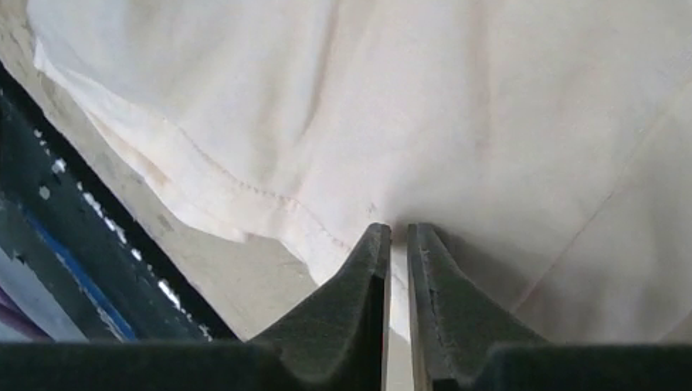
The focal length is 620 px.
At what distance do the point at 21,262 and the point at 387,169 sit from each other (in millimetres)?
285

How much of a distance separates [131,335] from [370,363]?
0.247m

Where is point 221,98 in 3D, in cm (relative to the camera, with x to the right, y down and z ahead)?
(-3.3, -2.7, 17.1)

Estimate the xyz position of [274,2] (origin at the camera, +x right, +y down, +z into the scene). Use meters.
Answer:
(-0.017, -0.046, 0.145)

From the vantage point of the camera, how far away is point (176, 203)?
7.89 inches

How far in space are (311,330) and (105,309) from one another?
10.01 inches

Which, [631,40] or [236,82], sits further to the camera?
[236,82]

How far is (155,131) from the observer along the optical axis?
0.642 feet

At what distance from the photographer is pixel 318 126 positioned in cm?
15.5

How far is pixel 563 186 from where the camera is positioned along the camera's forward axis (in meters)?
0.120

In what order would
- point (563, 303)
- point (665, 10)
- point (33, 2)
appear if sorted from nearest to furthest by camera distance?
point (665, 10), point (563, 303), point (33, 2)

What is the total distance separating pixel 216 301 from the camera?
0.246 meters

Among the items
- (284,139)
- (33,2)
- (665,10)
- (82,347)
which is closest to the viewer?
(82,347)

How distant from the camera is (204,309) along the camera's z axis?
0.842ft

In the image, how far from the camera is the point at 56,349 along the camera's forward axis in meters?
0.037

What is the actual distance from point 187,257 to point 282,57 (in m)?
0.118

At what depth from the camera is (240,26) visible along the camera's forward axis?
6.12 inches

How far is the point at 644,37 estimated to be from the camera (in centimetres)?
9.8

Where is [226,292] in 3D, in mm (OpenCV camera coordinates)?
(-44, 36, 237)

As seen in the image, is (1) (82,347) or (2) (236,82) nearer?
(1) (82,347)

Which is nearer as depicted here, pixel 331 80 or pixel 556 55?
pixel 556 55

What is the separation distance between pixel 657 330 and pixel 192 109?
134 mm

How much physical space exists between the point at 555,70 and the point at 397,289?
74 millimetres
